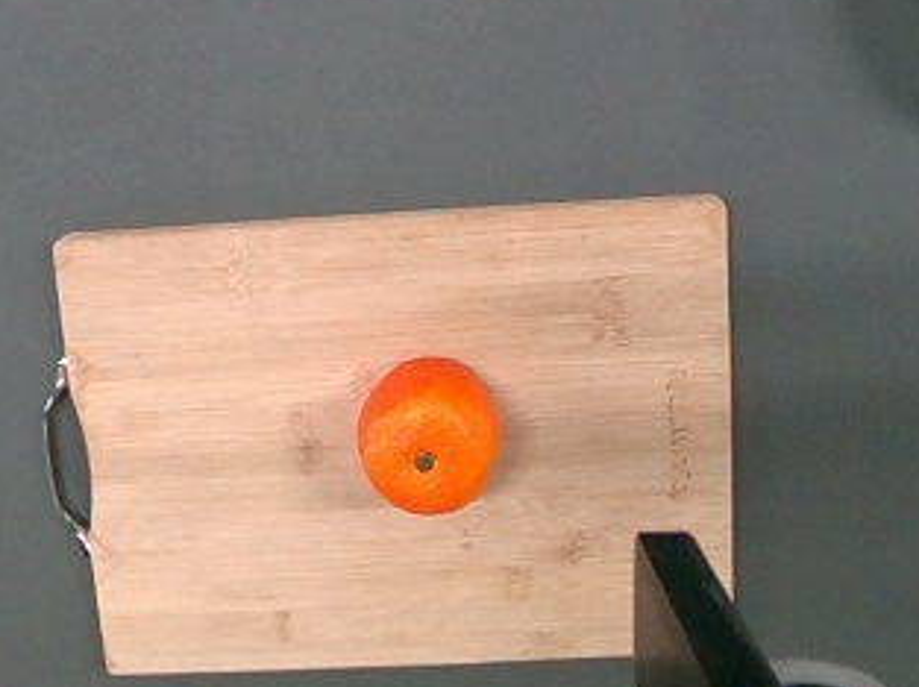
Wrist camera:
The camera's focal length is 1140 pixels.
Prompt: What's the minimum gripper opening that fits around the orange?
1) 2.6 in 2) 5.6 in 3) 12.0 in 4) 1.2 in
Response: 1

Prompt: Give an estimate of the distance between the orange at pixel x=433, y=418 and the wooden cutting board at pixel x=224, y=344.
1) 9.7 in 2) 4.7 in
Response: 2

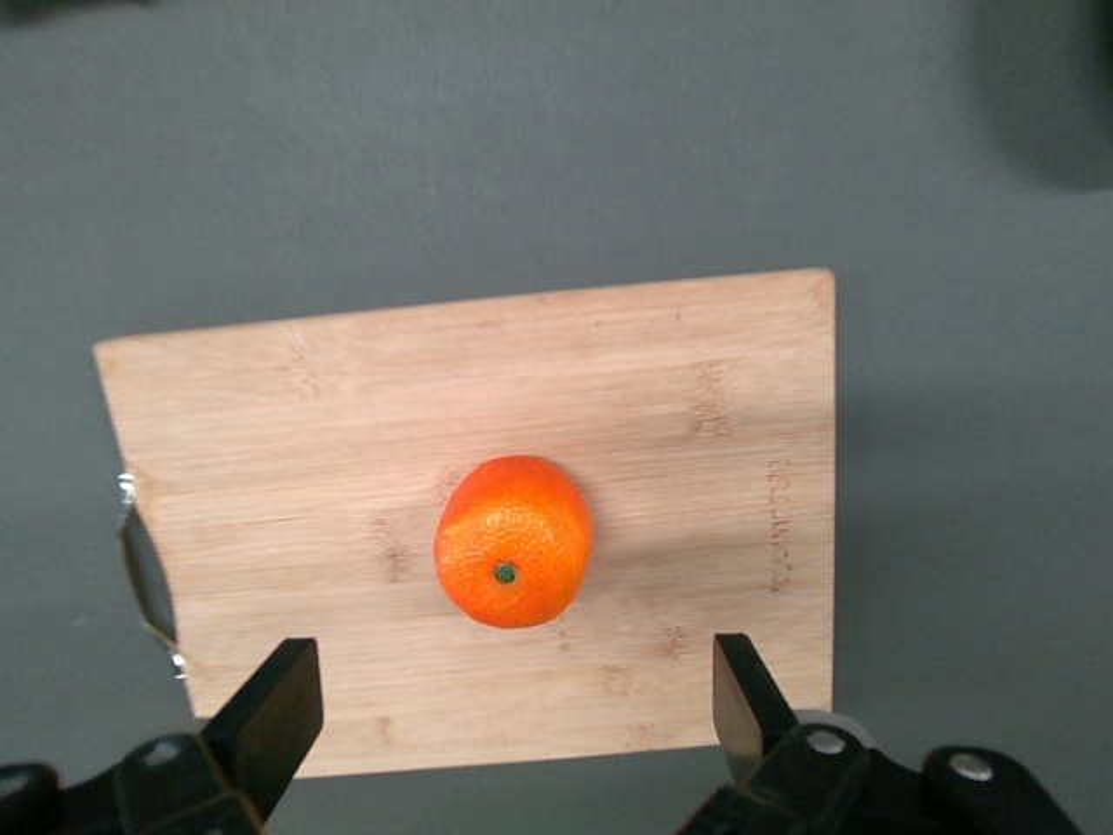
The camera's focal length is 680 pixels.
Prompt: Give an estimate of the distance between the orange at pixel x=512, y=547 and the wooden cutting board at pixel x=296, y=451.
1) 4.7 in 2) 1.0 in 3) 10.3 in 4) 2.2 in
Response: 1

